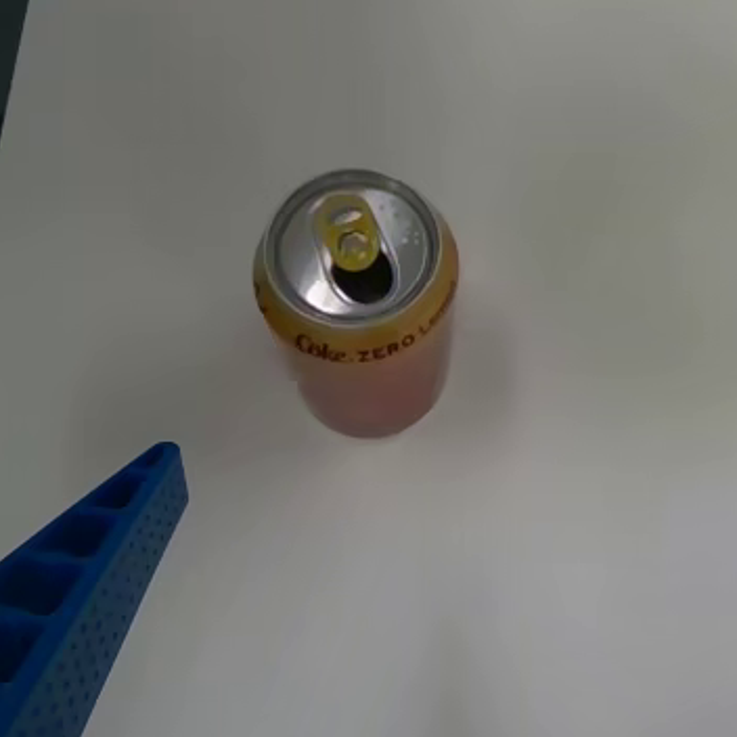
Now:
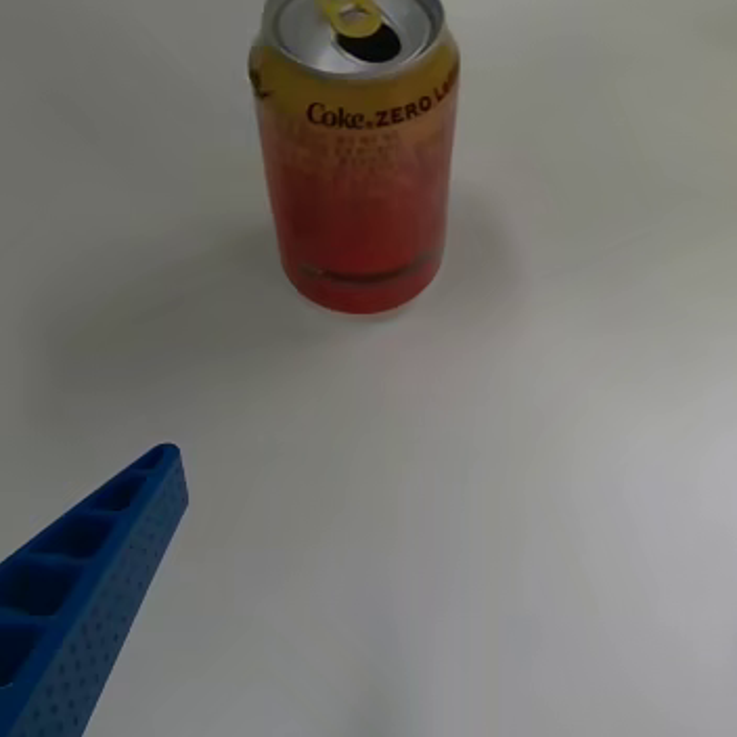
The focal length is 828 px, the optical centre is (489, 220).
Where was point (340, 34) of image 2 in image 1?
[335, 264]
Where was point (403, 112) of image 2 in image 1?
[384, 350]
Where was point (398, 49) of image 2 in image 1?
[390, 285]
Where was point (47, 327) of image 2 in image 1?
[83, 414]
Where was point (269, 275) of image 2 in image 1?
[284, 384]
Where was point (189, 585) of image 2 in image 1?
[170, 690]
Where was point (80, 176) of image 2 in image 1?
[130, 252]
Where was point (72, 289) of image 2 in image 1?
[109, 376]
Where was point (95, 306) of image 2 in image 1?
[126, 397]
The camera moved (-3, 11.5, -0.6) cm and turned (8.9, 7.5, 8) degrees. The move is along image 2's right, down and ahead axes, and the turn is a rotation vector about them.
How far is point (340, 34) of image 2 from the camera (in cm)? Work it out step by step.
In image 1: (335, 264)
Lens distortion: small
Without the rotation = (335, 264) rotated by (-8.9, -7.5, -8) degrees = (232, 429)
Disparity in y = 429 - 34 = 395 px
Pixels from centre = 429 - 220 = 209 px
Depth = (focal length · move down - pixels from centre · move ahead) / disparity = (828 · 11.5 - 209 · (-0.6)) / 395 = (9522 - (-125.4)) / 395 = 9647.4 / 395 = 24.4 cm
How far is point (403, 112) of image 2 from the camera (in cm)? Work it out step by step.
In image 1: (384, 350)
Lens distortion: small
Without the rotation = (384, 350) rotated by (-8.9, -7.5, -8) degrees = (295, 513)
Disparity in y = 513 - 112 = 401 px
Pixels from centre = 513 - 220 = 293 px
Depth = (focal length · move down - pixels from centre · move ahead) / disparity = (828 · 11.5 - 293 · (-0.6)) / 401 = (9522 - (-175.8)) / 401 = 9697.8 / 401 = 24.2 cm
